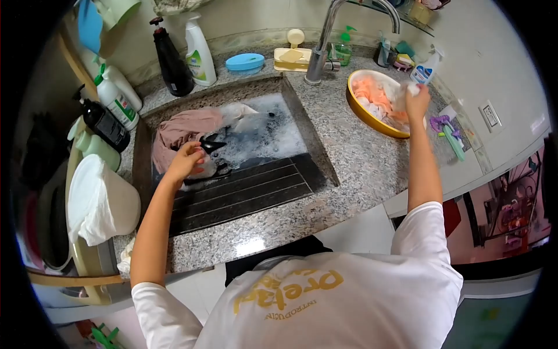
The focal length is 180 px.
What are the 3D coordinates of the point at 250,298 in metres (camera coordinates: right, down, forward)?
(-0.050, 0.178, 0.216)

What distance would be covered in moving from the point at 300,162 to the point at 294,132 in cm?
10.8

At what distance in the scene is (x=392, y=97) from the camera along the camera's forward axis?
1.547ft

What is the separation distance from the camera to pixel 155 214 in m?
0.25

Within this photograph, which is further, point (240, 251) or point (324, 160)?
point (324, 160)

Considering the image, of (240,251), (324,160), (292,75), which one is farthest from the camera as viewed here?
(292,75)

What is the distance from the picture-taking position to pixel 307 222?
350mm

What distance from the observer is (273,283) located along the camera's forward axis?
274mm

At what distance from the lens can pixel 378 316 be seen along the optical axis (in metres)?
0.13

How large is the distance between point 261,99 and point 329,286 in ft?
1.92

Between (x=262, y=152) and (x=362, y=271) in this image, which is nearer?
(x=362, y=271)

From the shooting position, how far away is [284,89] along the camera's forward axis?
0.56m

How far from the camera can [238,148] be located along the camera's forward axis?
1.698ft

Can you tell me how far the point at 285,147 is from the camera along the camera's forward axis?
527 mm

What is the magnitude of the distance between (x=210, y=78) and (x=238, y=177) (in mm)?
304

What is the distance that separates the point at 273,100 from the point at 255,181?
0.31m

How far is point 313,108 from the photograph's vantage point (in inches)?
17.76

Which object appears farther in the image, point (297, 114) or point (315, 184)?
point (297, 114)

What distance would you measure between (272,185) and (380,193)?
0.875 ft

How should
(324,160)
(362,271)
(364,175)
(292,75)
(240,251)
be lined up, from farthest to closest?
1. (292,75)
2. (324,160)
3. (364,175)
4. (240,251)
5. (362,271)

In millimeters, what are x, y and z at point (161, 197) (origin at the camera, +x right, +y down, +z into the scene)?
(-227, 37, 273)

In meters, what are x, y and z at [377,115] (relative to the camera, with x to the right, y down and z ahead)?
(0.287, -0.192, 0.474)

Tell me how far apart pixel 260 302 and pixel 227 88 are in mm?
562
